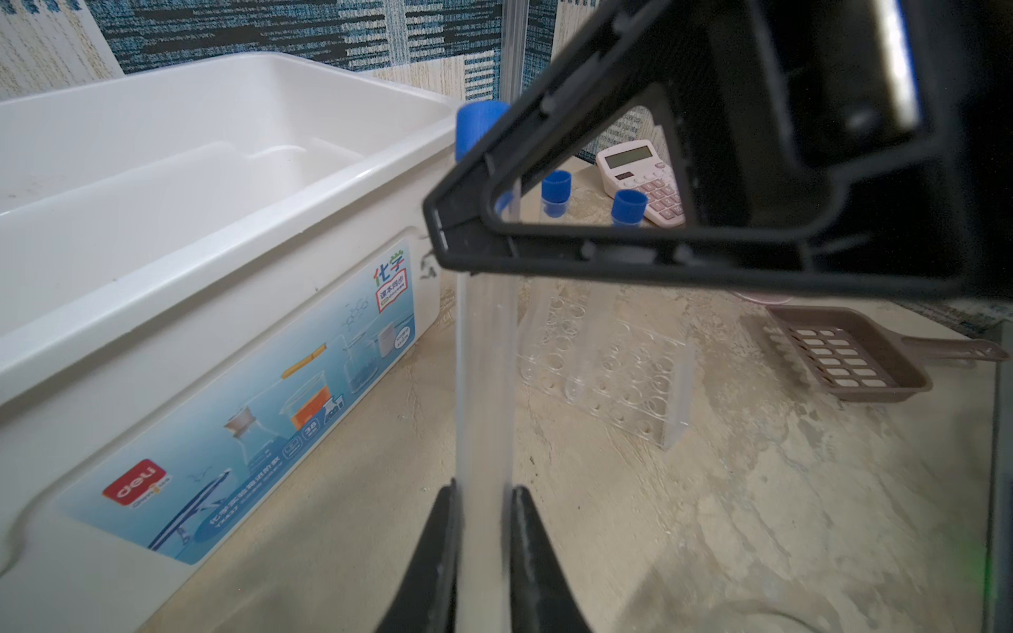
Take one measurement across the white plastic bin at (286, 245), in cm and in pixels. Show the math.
Actual size ≈ 32.6 cm
Opposite edges: (228, 56), (228, 533)
Apparent size = 533 − 56 = 477 px
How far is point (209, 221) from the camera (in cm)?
30.7
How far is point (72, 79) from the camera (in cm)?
36.0
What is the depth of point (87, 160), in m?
0.238
